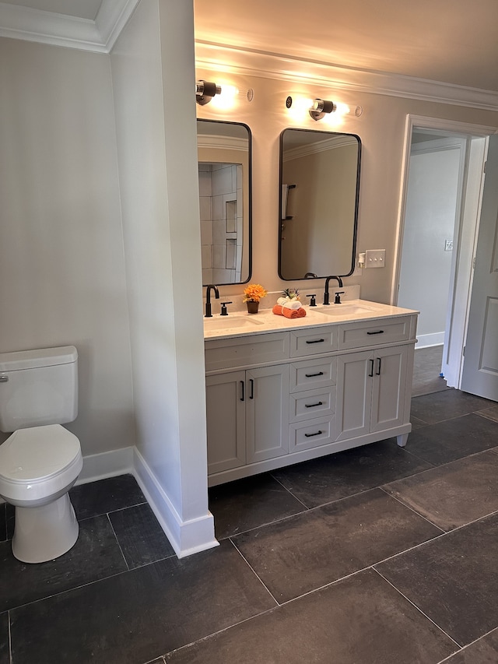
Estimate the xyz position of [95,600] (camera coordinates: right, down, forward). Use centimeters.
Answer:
(-58, 102, 178)

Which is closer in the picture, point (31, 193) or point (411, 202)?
point (31, 193)

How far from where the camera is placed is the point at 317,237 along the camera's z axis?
3.05 m

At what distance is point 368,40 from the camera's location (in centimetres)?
243

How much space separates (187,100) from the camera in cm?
169

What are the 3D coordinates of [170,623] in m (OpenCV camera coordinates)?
(-0.28, 1.04, 1.67)

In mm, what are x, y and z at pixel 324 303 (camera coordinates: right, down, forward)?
(500, -187, 3119)

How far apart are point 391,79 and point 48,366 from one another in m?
2.71

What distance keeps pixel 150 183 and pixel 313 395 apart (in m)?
1.40

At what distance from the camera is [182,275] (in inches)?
70.3

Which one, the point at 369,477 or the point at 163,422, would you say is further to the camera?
the point at 369,477

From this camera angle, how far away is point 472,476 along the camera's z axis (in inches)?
105

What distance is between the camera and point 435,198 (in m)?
4.98

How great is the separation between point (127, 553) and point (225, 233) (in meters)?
1.72

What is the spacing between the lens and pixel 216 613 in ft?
5.64

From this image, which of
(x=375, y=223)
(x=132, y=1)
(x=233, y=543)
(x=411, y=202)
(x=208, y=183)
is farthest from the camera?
(x=411, y=202)

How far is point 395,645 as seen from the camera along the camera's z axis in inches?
62.8

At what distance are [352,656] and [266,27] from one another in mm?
2660

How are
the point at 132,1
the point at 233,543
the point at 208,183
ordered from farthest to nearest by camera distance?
the point at 208,183
the point at 233,543
the point at 132,1

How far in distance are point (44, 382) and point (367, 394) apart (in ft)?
5.82

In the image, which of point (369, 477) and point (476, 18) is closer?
point (476, 18)

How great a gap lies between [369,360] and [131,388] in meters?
1.37

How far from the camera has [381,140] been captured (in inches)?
124
